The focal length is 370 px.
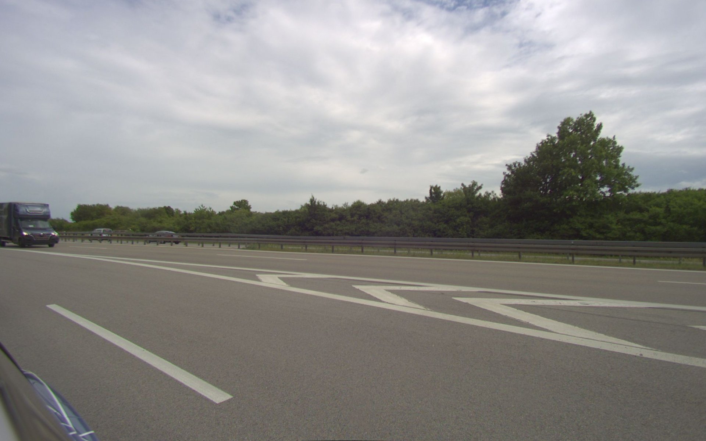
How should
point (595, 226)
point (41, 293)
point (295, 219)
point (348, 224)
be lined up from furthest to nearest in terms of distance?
1. point (295, 219)
2. point (348, 224)
3. point (595, 226)
4. point (41, 293)

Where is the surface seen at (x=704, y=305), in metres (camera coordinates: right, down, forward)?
(6.15, 1.45, 6.32)

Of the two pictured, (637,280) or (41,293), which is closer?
(41,293)

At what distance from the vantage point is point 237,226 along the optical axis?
53466mm

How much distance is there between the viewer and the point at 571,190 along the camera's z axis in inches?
1230

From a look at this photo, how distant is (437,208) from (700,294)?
32289mm

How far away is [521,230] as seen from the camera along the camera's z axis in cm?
3679

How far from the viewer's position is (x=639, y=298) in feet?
23.1

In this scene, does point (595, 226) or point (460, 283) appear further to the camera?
point (595, 226)

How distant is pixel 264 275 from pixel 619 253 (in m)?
13.0

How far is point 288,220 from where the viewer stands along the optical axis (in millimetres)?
49564

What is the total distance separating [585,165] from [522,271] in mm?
25273

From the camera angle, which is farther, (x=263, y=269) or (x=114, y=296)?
(x=263, y=269)

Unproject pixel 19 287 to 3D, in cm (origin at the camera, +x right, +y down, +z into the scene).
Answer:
(-812, 164, 907)

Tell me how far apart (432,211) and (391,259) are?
24.0 meters

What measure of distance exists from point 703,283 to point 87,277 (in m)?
16.5

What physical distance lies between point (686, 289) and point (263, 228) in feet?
149

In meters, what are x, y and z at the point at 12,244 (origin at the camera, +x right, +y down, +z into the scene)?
(-25.19, 1.88, 27.58)

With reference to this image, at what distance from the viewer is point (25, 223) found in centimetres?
2963

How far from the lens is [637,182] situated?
31.5 m

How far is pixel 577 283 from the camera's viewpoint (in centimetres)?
890

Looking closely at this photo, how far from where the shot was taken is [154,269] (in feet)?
42.0

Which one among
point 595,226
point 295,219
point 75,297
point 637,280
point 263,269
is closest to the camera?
point 75,297
